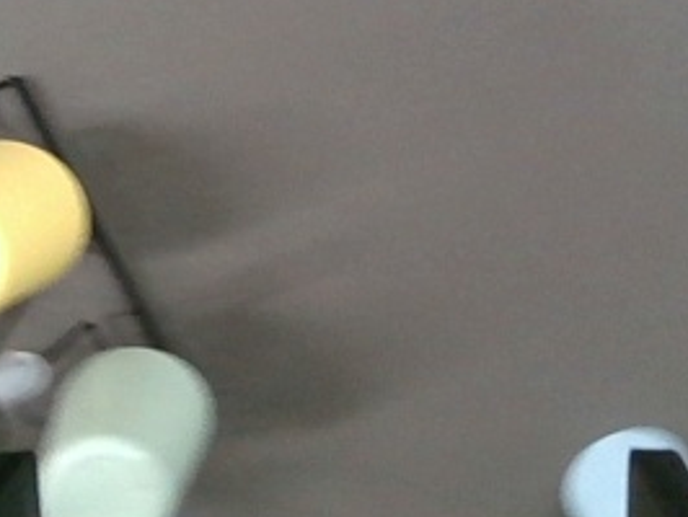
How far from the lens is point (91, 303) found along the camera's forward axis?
588 millimetres

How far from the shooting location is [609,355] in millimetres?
610

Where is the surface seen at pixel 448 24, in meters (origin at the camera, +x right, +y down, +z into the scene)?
(0.058, -0.129, 0.541)

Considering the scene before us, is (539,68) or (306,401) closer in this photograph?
(539,68)

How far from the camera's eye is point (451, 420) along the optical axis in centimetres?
62.0

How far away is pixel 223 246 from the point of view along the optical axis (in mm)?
579

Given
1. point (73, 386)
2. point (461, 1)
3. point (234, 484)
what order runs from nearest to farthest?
point (73, 386) < point (461, 1) < point (234, 484)

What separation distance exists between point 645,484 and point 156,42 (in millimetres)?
446

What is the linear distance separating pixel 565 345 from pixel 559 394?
32 mm

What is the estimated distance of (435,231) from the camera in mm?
580

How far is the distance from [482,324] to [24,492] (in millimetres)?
465

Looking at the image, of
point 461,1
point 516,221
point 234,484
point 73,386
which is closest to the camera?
point 73,386

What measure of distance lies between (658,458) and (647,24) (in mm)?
446

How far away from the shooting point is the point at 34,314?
0.589 metres

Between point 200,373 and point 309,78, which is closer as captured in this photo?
point 309,78

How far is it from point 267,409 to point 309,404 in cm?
2.5

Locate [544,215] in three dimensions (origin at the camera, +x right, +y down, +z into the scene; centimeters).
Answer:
(11.6, -2.5, 57.9)

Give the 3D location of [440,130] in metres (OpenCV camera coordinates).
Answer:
(0.055, -0.073, 0.561)

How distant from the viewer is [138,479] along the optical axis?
0.448 m

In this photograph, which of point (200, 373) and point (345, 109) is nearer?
point (345, 109)

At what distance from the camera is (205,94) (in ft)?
1.803

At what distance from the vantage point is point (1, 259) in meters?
0.423
